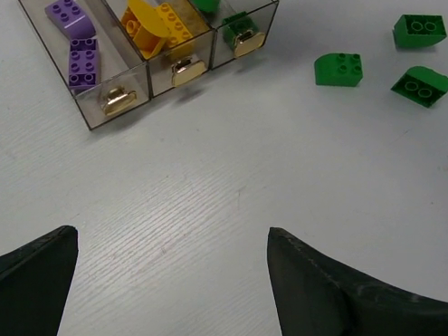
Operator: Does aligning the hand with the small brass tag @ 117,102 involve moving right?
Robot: No
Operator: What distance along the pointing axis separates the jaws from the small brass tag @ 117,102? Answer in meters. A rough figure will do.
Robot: It's 0.22 m.
